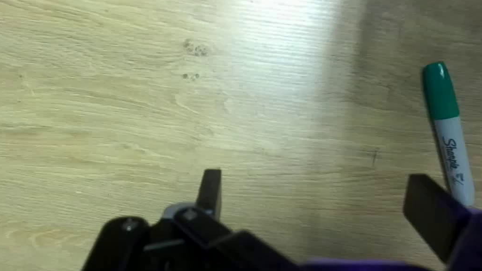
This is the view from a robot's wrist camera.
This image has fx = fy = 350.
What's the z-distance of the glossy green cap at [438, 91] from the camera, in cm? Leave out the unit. 30.5
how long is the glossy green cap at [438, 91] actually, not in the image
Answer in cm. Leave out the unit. 5.0
